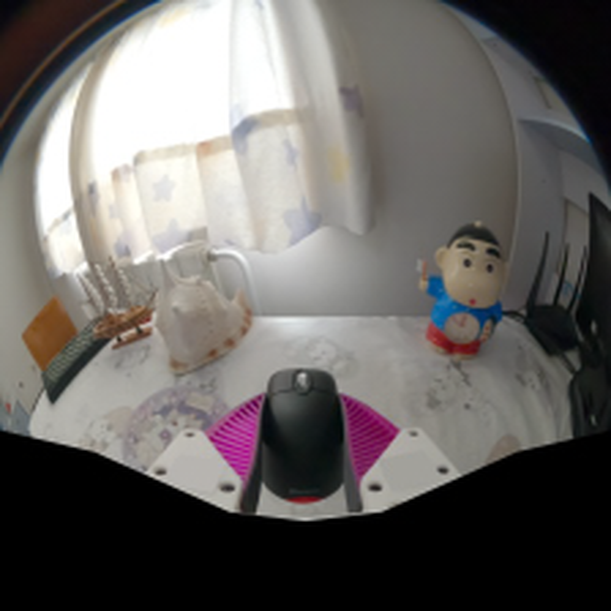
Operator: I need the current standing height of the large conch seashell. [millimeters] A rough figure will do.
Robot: Approximately 139 mm
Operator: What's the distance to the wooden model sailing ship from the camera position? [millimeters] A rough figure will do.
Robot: Approximately 441 mm
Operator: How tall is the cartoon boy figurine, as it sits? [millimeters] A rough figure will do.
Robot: Approximately 217 mm
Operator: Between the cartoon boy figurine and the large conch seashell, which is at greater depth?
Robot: The large conch seashell
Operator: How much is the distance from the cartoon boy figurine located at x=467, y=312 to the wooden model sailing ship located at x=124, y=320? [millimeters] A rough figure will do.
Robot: Approximately 697 mm
